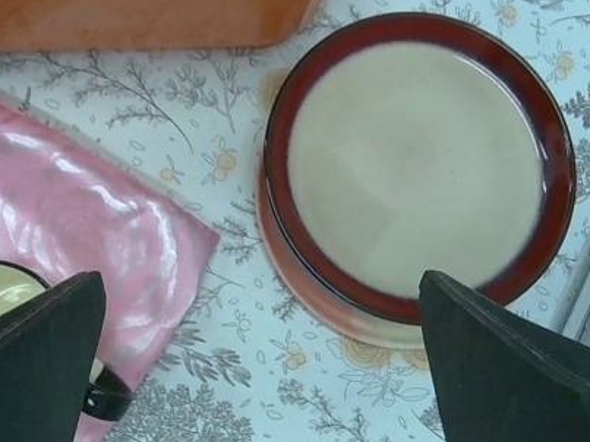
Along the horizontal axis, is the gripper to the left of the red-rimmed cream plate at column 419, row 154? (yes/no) yes
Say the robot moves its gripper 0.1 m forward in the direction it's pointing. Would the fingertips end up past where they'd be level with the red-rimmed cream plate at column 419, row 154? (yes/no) no
